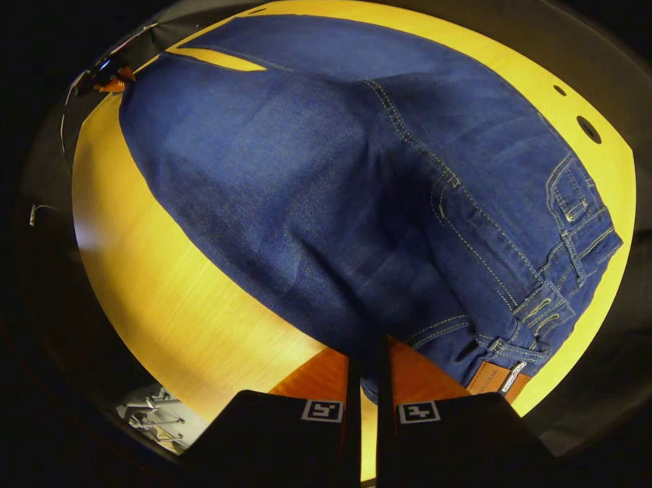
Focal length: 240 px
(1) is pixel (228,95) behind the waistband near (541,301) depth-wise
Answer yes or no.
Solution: yes
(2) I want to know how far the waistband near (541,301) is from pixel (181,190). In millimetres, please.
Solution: around 276 millimetres
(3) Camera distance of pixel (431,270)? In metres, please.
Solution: around 0.134 metres
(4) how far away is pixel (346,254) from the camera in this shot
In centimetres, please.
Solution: around 13.5 centimetres
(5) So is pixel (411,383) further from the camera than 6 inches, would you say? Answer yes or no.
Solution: no
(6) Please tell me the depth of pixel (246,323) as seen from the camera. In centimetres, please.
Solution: around 14.2 centimetres
